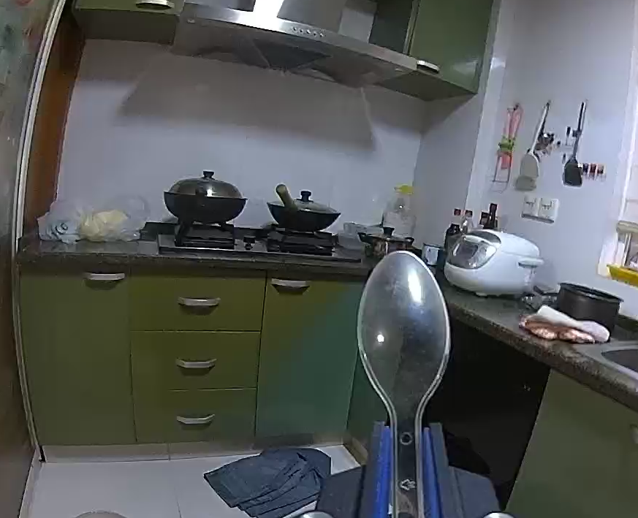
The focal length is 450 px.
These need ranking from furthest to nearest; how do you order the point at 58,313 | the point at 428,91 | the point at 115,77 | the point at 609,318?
1. the point at 428,91
2. the point at 115,77
3. the point at 58,313
4. the point at 609,318

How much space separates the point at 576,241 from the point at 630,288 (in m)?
0.29

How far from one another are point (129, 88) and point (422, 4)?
1.31 meters

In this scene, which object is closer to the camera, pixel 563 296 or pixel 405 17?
pixel 563 296

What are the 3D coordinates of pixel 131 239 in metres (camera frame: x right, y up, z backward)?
(-0.719, 0.094, -1.615)

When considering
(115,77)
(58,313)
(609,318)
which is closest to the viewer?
(609,318)

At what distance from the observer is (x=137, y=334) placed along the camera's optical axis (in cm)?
144.1

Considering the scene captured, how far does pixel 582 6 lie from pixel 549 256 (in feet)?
3.71

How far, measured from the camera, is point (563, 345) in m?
0.92

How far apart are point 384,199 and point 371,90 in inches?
22.62

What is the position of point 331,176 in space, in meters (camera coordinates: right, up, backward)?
(0.053, 0.404, -2.182)

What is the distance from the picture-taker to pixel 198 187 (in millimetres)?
1618

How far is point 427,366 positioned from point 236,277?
1450mm

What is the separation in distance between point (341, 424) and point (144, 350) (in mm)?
891

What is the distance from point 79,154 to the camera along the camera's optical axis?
5.699 feet

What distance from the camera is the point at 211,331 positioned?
1.53 metres

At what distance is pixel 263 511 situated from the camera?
136.4cm

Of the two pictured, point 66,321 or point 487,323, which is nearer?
point 487,323

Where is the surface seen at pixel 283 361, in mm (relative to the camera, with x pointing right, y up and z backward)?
(-136, -378, -1658)

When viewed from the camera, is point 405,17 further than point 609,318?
Yes

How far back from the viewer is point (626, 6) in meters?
1.26

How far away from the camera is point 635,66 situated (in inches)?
49.52

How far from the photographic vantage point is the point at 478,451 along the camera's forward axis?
1079 mm
